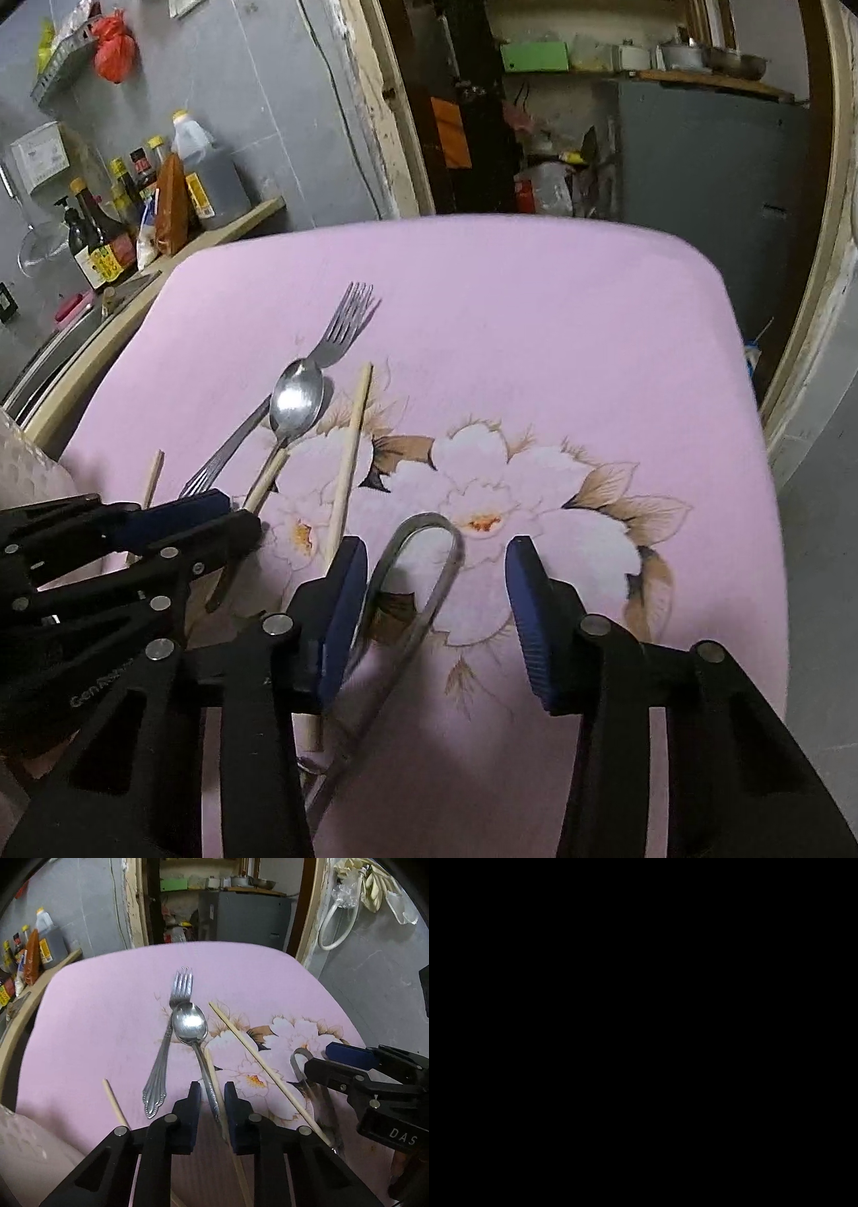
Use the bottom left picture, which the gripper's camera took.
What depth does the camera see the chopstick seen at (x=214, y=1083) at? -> 13.0cm from the camera.
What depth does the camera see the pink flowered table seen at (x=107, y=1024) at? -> 15.9cm from the camera.
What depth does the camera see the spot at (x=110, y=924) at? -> 36.2cm from the camera.
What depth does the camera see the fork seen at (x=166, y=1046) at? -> 15.2cm from the camera.
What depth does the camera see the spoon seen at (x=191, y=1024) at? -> 15.3cm from the camera.
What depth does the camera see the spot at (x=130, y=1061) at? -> 13.8cm from the camera.
